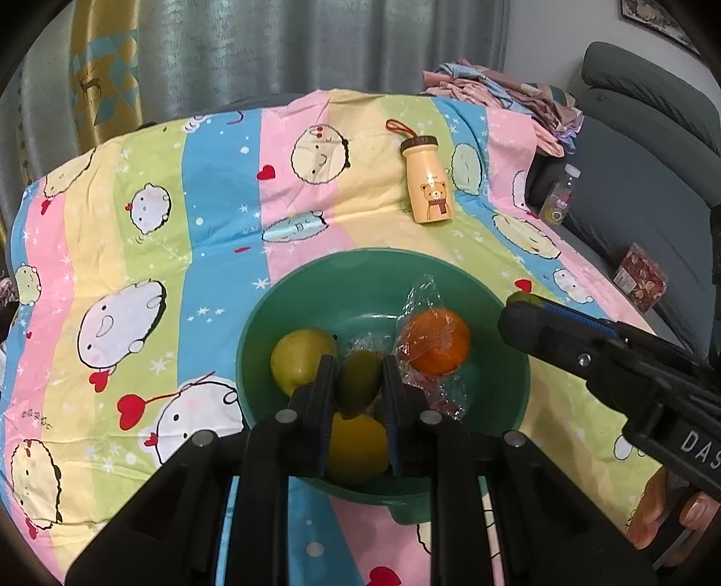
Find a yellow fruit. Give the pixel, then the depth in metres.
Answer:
(358, 448), 0.157 metres

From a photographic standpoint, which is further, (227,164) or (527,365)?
(227,164)

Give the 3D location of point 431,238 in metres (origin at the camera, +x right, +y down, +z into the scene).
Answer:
(0.105, -0.085, 0.401)

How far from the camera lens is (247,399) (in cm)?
14.7

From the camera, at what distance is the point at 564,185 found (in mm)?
479

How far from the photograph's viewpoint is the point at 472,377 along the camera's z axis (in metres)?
0.223

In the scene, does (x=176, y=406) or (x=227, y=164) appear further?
(x=227, y=164)

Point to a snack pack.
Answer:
[640, 277]

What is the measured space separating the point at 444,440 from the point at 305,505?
0.161 metres

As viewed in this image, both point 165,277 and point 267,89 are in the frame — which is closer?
point 165,277

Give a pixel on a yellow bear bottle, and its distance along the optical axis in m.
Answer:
[428, 180], 0.388 m

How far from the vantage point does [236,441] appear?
0.070 m

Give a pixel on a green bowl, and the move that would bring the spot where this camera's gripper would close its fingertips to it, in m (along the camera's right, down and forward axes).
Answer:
[289, 310], offset (-0.060, -0.022, 0.095)

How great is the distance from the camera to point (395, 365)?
0.361 ft

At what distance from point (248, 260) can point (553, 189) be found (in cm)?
66.7

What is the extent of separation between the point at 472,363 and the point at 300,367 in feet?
0.486

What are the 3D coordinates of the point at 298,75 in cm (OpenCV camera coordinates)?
(-18.7, -65.3, 61.8)

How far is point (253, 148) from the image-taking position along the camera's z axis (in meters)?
0.347

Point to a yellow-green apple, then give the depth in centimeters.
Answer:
(300, 358), 19.7 centimeters

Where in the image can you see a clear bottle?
(562, 194)

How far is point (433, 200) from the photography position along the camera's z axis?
0.392 meters

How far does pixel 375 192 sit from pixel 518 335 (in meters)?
0.393

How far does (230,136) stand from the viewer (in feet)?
1.090
